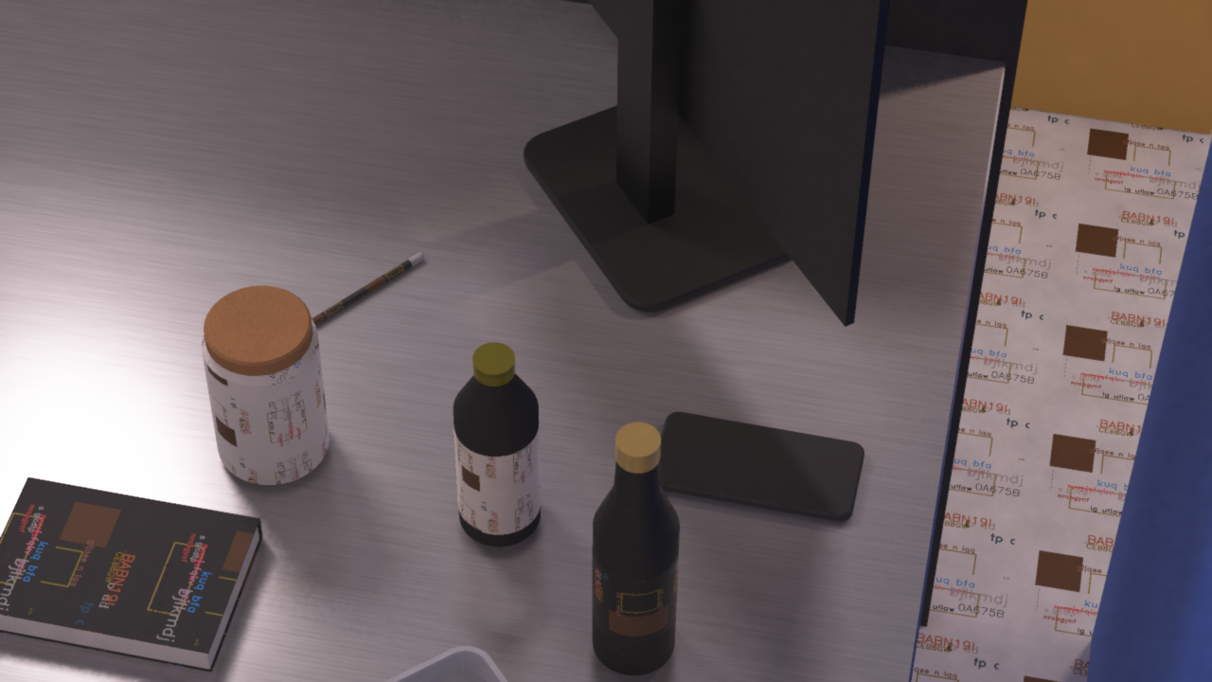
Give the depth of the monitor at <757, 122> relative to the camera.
203 cm

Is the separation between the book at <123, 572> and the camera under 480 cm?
yes

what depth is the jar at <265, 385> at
198 cm

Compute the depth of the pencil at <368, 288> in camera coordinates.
220 cm

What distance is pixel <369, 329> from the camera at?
218 cm

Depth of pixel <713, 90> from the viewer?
209 cm

